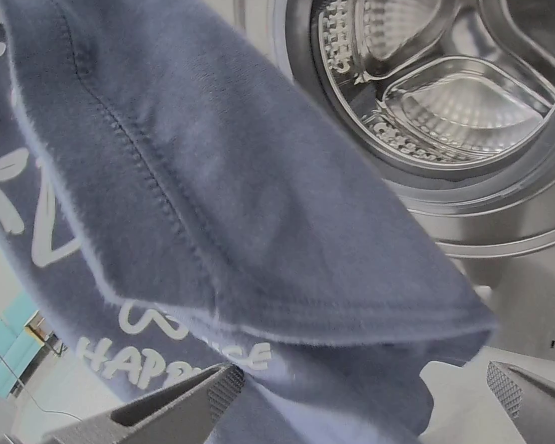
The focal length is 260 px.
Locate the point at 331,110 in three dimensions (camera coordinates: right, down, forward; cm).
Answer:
(6.9, -15.9, 34.8)

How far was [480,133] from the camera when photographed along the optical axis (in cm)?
38.0

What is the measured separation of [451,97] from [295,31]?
0.34 meters

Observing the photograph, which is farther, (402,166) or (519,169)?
(402,166)

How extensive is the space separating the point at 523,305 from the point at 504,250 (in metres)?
0.10

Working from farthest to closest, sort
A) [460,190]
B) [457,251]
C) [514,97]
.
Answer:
[514,97] > [457,251] > [460,190]

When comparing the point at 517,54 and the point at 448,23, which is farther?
the point at 448,23

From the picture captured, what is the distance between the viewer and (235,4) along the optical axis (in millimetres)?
298

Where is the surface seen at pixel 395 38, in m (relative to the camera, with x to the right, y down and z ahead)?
(0.211, -0.379, 0.427)

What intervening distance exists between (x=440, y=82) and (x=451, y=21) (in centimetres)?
12.2

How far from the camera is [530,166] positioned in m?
0.15

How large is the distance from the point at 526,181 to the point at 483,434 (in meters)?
0.38

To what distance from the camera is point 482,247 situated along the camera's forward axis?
0.749ft

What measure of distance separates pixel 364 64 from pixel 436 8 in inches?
8.23

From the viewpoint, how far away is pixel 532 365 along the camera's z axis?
0.799 feet

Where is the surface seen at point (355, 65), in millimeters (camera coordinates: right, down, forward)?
(156, -360, 525)

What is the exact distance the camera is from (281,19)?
0.858 ft

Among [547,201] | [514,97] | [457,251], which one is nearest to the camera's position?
[547,201]

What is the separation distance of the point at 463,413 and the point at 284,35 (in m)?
0.59

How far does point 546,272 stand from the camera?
0.569 ft

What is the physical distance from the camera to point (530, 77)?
265 mm

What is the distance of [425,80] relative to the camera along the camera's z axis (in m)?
0.43
